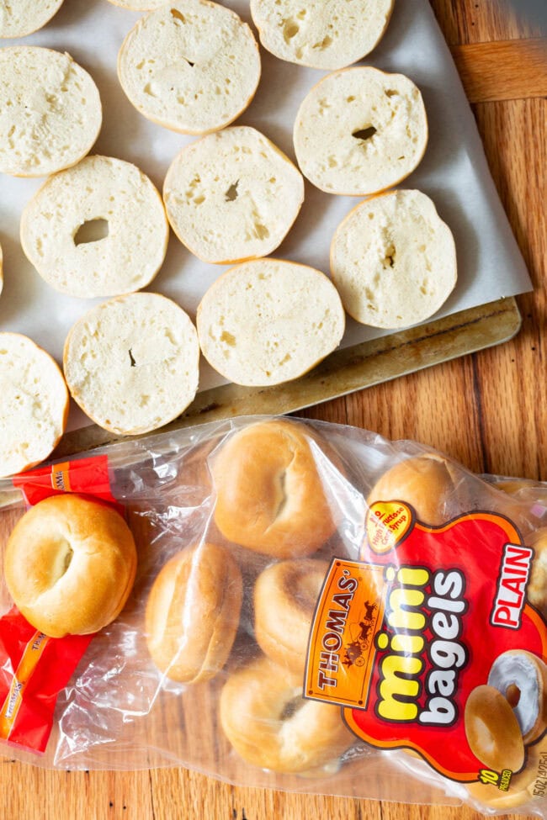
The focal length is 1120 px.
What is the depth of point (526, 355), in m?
0.579
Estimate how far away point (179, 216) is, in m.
0.575
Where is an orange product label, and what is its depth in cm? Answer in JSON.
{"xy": [346, 633], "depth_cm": 50.1}
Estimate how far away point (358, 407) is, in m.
0.581
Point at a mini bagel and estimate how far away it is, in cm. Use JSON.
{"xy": [268, 321], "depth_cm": 57.1}
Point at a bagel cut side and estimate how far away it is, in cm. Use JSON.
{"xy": [114, 224], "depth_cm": 57.9}
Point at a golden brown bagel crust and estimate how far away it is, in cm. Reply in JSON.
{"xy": [70, 564], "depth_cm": 53.9}
